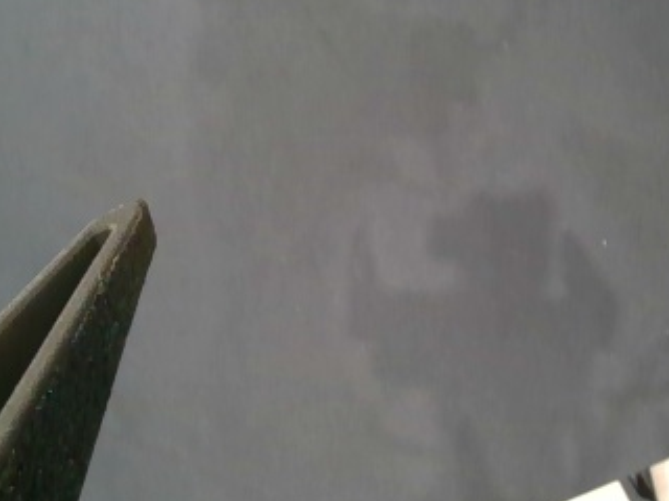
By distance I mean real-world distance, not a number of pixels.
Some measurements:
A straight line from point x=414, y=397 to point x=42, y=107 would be 0.257 m long.
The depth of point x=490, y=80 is 0.334 m.
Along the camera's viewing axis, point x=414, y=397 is 0.359 m out.
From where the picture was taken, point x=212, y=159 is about 0.365 m away.
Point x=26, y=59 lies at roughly 0.376 m from the camera.
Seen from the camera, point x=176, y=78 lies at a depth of 0.363 m.
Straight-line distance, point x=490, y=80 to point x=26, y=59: 0.251 m.
